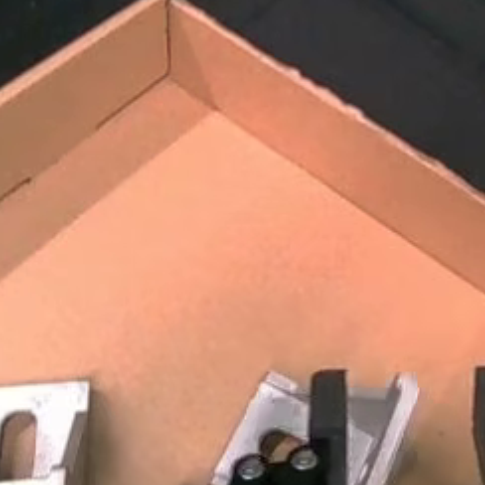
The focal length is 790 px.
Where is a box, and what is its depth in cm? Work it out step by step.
Location: (161, 221)
Edges: (138, 3), (204, 483)
Apparent size = √((204 − 138)² + (483 − 3)²) = 485 px
Actual size ≈ 14.9 cm
Depth = focal length × actual size / apparent size = 790 × 14.9 / 485 = 24.3 cm
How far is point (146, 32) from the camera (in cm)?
26.7
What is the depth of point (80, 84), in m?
0.251
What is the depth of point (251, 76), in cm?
26.5
